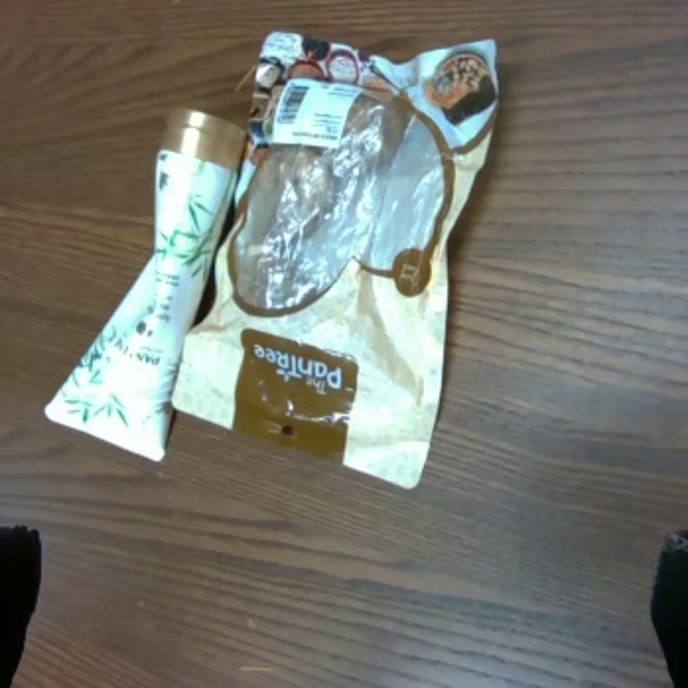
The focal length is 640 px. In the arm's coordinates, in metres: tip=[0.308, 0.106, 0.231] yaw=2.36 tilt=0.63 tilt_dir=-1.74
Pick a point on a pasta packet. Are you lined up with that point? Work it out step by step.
Pasta packet: at (314, 345)
Going straight down, the gripper lands at: (532, 437)
Offset right in the picture ≈ -0.110 m
Offset up in the picture ≈ 0.046 m
Picture right, in the arm's axes = (cos(yaw), sin(yaw)) = (cos(2.36), sin(2.36)) = (-0.710, 0.704)
Picture up, in the arm's axes = (-sin(yaw), cos(yaw)) = (-0.704, -0.710)
Move = offset right * picture right + offset up * picture up = -0.110 * (-0.710, 0.704) + 0.046 * (-0.704, -0.710) = (0.046, -0.110) m
New position = tip + move = (0.308, 0.106) + (0.046, -0.110) = (0.354, -0.004) m
Length of the move = sqrt(0.046^2 + (-0.110)^2) = 0.119 m
Lined up (within 0.02 m)? 0.119 >= 0.02, so no
